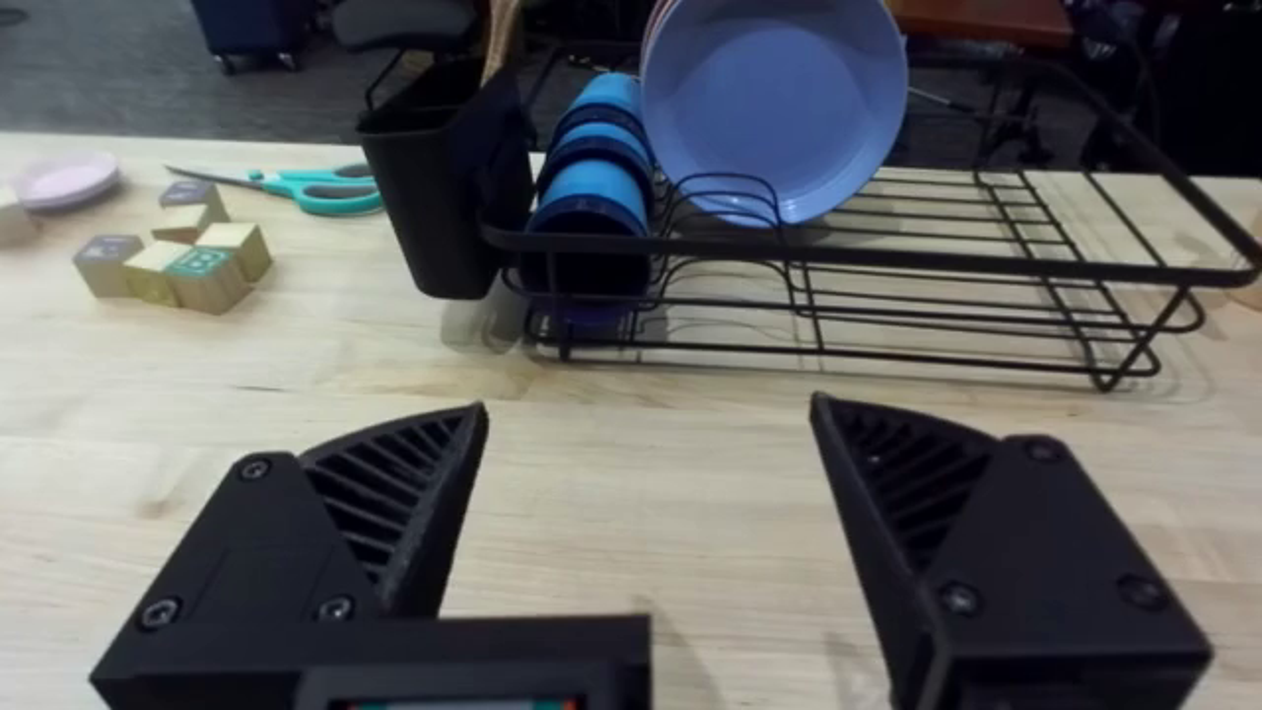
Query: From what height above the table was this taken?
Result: 29 cm.
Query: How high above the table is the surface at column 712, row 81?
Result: 11 cm.
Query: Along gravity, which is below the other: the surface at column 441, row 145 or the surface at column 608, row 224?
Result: The surface at column 608, row 224.
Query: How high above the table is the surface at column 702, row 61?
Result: 12 cm.
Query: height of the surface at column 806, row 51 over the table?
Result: 13 cm.
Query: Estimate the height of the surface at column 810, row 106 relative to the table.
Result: 9 cm.
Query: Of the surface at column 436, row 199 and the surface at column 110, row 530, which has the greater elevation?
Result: The surface at column 436, row 199.
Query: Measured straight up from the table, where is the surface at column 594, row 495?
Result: 0 cm.
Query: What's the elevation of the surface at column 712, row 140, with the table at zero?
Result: 7 cm.
